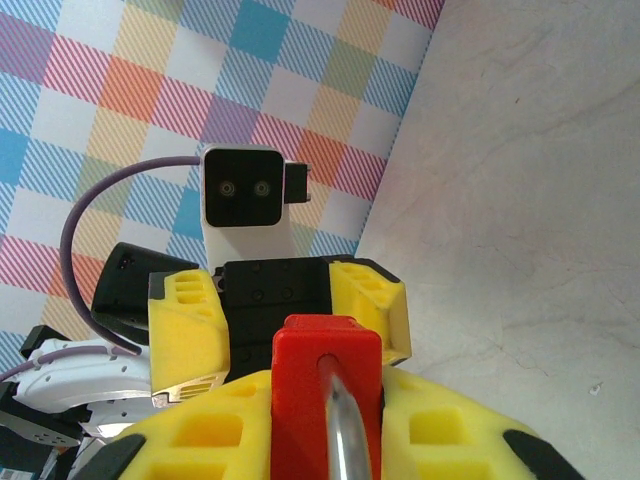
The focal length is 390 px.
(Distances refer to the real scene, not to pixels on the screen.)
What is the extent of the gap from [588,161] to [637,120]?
4.1 cm

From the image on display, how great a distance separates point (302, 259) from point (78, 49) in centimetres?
66.8

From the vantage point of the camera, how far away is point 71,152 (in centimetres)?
67.2

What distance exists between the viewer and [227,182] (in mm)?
204

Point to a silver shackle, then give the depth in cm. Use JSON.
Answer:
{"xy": [346, 430], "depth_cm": 6.0}

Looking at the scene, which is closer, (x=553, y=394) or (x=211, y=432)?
(x=211, y=432)

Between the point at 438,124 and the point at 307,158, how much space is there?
10.29 inches

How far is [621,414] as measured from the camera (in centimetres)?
23.9

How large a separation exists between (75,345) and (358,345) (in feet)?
1.340

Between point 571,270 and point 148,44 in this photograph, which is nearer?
point 571,270

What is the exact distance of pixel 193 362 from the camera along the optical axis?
128 millimetres

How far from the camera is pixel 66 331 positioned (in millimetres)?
722

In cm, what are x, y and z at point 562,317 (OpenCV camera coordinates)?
(18.7, 5.8, 29.5)

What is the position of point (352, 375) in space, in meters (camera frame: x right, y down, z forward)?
(0.007, 0.025, 0.074)

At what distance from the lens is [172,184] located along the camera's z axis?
71.3 cm

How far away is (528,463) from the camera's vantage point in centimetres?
5.5

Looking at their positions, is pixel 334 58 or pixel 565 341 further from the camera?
pixel 334 58

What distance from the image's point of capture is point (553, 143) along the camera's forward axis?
35.5 cm
